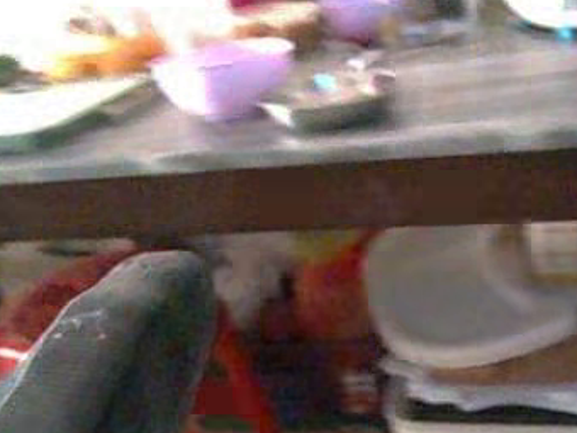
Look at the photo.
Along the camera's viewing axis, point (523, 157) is 569 mm out.
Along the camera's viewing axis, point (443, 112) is 627 mm out.
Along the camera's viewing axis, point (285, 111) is 630 mm out.
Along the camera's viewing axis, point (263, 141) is 635 mm out.
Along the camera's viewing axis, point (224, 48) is 816 mm out.
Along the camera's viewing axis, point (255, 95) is 704 mm out.
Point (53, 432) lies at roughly 63 mm from the camera.
